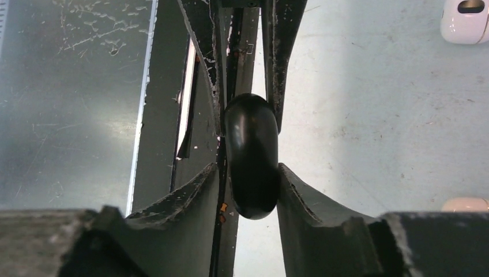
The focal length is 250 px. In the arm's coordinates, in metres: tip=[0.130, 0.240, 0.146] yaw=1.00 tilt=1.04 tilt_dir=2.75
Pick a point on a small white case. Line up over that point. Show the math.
Small white case: pixel (464, 28)
Going straight down, the gripper lands at: (245, 168)
Error right in the picture: about 0.173 m
Error up in the picture: about 0.123 m
Picture right, in the arm's axes = (cos(yaw), sin(yaw)) = (cos(1.00), sin(1.00)) = (0.540, 0.841)
Picture up, in the arm's axes = (-sin(yaw), cos(yaw)) = (-0.841, 0.540)
Move = error right * picture right + error up * picture up = 0.173 * (0.540, 0.841) + 0.123 * (-0.841, 0.540) = (-0.010, 0.212) m
New position = tip + move = (0.130, 0.240) + (-0.010, 0.212) = (0.120, 0.452) m
Length of the move = sqrt((-0.010)^2 + 0.212^2) = 0.212 m
Lined up before moving (within 0.02 m)? 0.212 >= 0.02, so no
